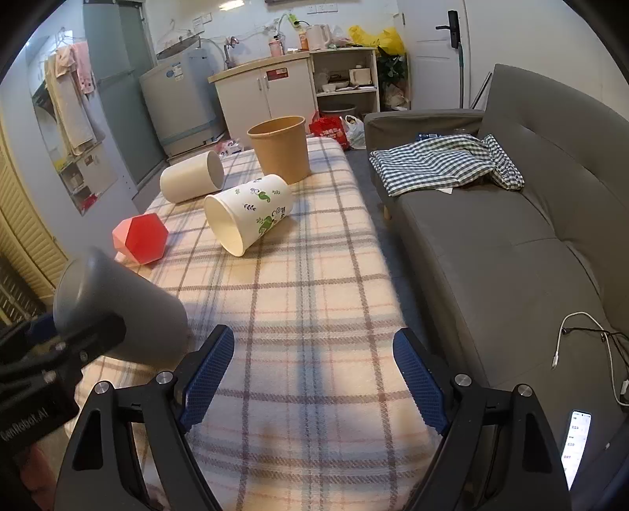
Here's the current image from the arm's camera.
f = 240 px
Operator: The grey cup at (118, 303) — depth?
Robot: 11.1 cm
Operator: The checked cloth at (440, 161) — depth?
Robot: 66.6 cm
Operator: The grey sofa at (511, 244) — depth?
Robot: 44.7 cm
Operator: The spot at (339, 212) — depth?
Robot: 27.5 cm
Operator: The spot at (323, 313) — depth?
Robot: 18.9 cm
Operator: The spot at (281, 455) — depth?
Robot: 11.7 cm
